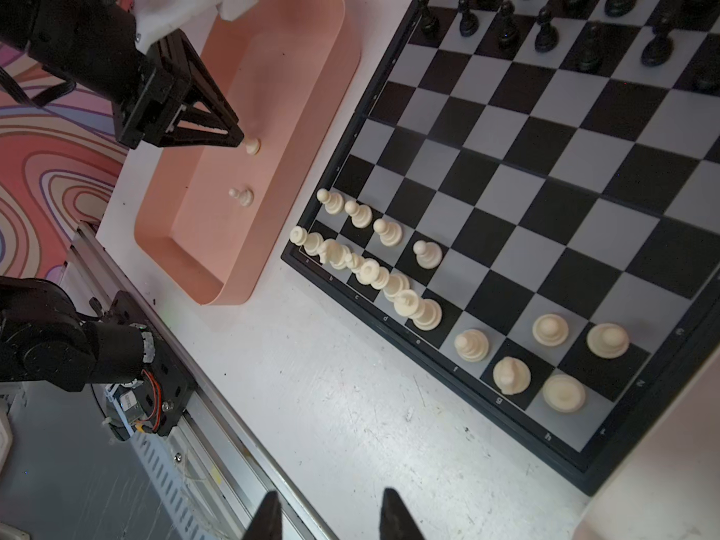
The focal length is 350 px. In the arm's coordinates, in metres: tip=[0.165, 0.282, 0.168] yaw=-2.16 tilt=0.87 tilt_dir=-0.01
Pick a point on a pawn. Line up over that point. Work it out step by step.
Pawn: pixel (425, 249)
Where the gripper would land: (457, 442)
Offset right in the picture ~ -0.002 m
Offset up in the picture ~ 0.111 m
Picture right, in the arm's axes = (cos(yaw), sin(yaw)) = (cos(-2.16), sin(-2.16)) = (-0.556, -0.831)
Picture up, in the arm's axes = (-sin(yaw), cos(yaw)) = (0.831, -0.556)
Move = offset right * picture right + offset up * picture up = -0.002 * (-0.556, -0.831) + 0.111 * (0.831, -0.556) = (0.093, -0.060) m
Goal = tip + move = (0.165, 0.282) + (0.093, -0.060) = (0.258, 0.222) m
Length of the move = sqrt(0.093**2 + (-0.060)**2) = 0.111 m
Lined up already (within 0.02 m)? 0.111 >= 0.02, so no
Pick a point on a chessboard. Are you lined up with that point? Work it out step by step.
Chessboard: pixel (615, 171)
Where the gripper would land: (457, 442)
Offset right in the picture ~ 0.097 m
Offset up in the picture ~ 0.132 m
Picture right, in the arm's axes = (cos(yaw), sin(yaw)) = (cos(-2.16), sin(-2.16)) = (-0.556, -0.831)
Picture up, in the arm's axes = (-sin(yaw), cos(yaw)) = (0.831, -0.556)
Move = offset right * picture right + offset up * picture up = 0.097 * (-0.556, -0.831) + 0.132 * (0.831, -0.556) = (0.056, -0.154) m
Goal = tip + move = (0.165, 0.282) + (0.056, -0.154) = (0.221, 0.128) m
Length of the move = sqrt(0.056**2 + (-0.154)**2) = 0.164 m
Lined up (within 0.02 m)? 0.164 >= 0.02, so no
